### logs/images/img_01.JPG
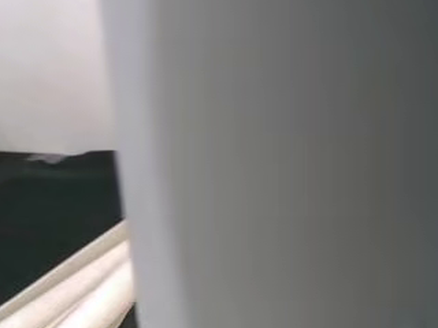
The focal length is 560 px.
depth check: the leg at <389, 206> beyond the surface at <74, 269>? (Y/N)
N
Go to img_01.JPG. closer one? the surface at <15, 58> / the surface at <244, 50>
The surface at <244, 50>
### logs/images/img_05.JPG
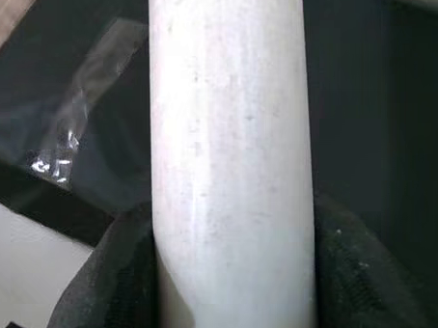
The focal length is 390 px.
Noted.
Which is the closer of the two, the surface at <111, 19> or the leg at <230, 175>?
The leg at <230, 175>
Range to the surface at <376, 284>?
6.2 cm
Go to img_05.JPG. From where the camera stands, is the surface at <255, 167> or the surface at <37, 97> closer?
The surface at <255, 167>
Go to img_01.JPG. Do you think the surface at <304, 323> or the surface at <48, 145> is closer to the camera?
The surface at <304, 323>
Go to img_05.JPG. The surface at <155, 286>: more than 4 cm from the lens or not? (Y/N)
Y
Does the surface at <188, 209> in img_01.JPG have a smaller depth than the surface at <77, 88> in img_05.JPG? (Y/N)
Y
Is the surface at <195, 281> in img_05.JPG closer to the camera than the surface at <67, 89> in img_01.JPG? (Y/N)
Y
